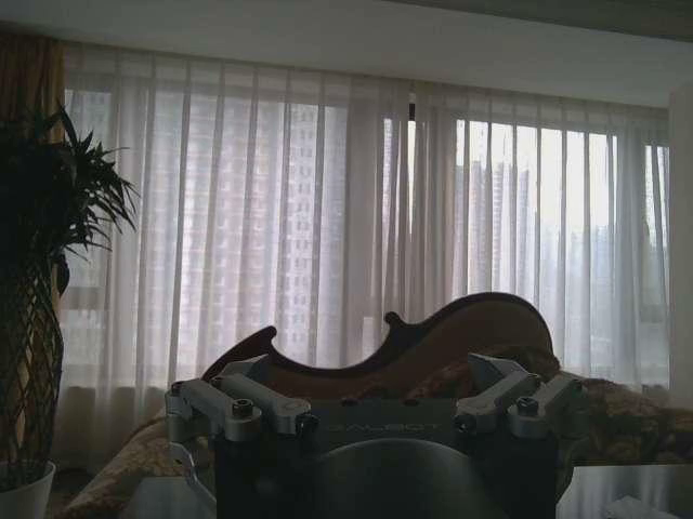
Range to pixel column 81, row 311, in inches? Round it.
91 in
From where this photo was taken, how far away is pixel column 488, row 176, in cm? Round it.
272 cm
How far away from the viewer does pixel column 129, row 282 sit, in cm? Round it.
234 cm
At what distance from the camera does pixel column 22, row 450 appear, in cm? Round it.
180 cm
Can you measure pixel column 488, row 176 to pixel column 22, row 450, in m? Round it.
2.81 m
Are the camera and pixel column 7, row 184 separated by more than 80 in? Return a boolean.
False
